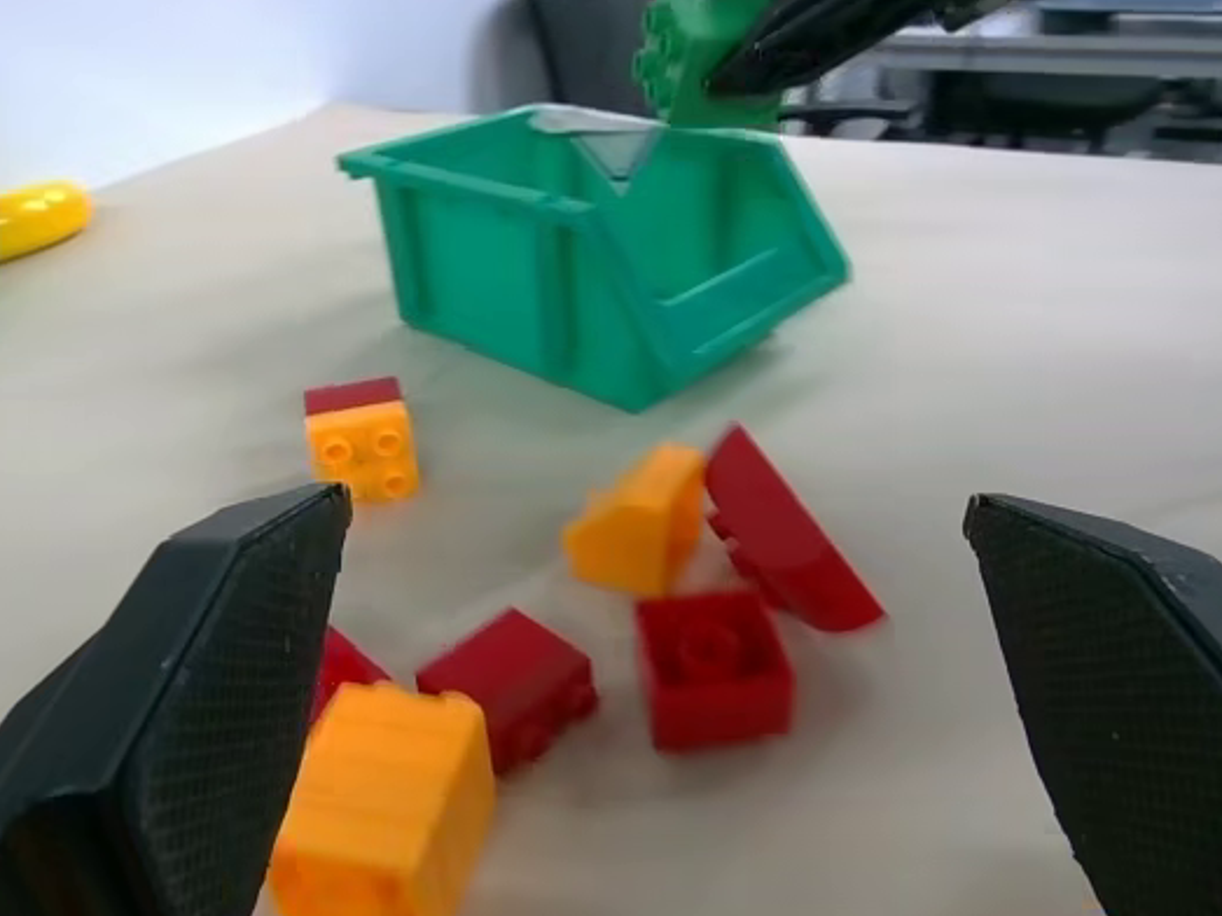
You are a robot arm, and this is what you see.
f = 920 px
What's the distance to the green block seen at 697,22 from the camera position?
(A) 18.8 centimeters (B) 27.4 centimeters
(B)
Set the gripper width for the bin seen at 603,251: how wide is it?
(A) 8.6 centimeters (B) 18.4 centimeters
(B)
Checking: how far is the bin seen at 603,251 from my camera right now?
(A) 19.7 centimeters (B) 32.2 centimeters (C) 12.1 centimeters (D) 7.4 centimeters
(B)
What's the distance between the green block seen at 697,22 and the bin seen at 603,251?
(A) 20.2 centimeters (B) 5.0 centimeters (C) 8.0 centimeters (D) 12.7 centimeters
(C)
